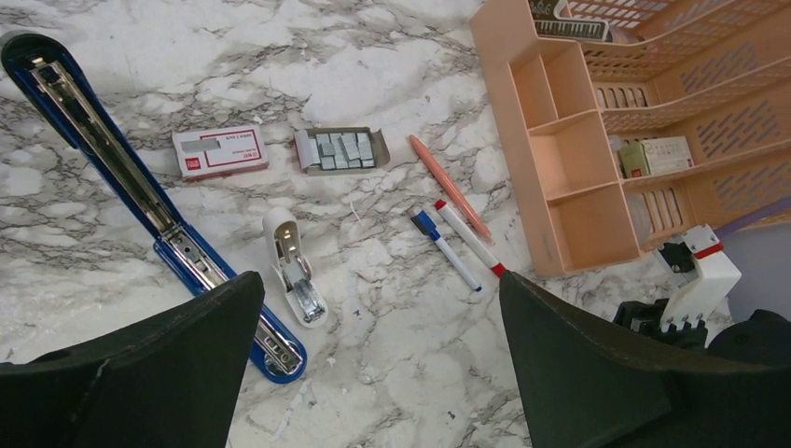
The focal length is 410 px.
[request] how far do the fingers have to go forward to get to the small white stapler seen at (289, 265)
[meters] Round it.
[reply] 0.11 meters.
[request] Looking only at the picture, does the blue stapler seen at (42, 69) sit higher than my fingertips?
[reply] Yes.
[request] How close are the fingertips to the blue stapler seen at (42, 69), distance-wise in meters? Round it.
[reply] 0.20 meters.
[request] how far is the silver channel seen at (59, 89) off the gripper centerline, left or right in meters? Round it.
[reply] Left 0.16 meters.
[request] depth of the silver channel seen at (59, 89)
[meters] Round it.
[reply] 0.20 meters.
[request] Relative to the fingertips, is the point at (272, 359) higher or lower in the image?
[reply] Lower.
